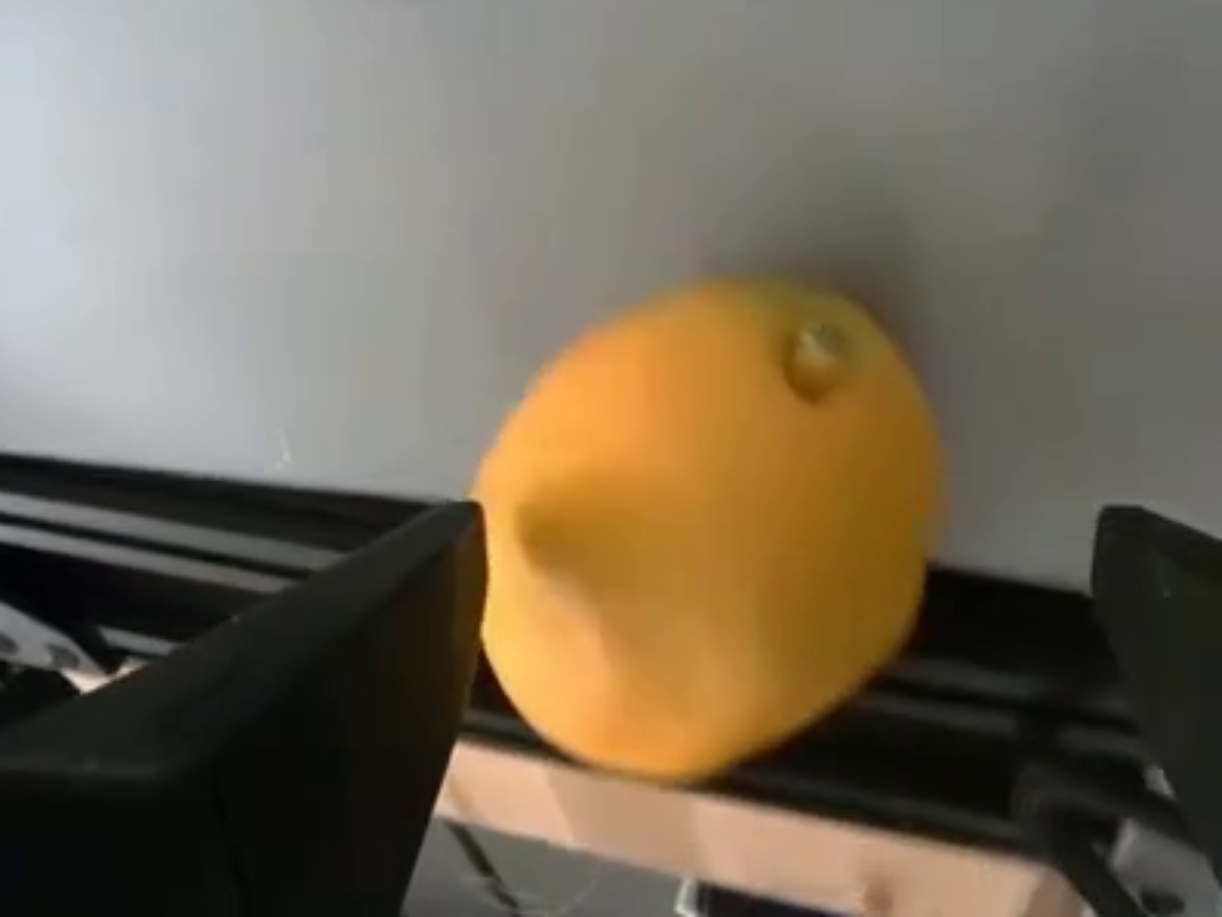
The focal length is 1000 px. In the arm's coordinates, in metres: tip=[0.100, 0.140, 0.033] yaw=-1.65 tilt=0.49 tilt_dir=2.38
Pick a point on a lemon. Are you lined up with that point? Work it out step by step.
Lemon: at (709, 524)
Spot straight below the gripper: (796, 546)
Offset right in the picture ≈ -0.008 m
Offset up in the picture ≈ 0.004 m
Picture right, in the arm's axes = (cos(yaw), sin(yaw)) = (cos(-1.65), sin(-1.65)) = (-0.079, -0.997)
Picture up, in the arm's axes = (-sin(yaw), cos(yaw)) = (0.997, -0.079)
Move = offset right × picture right + offset up × picture up = -0.008 × (-0.079, -0.997) + 0.004 × (0.997, -0.079) = (0.005, 0.008) m
Target = tip + move = (0.100, 0.140) + (0.005, 0.008) = (0.105, 0.148) m
Length of the move = √(0.005² + 0.008²) = 0.009 m
Lined up (within 0.02 m)? 0.009 < 0.02, so yes
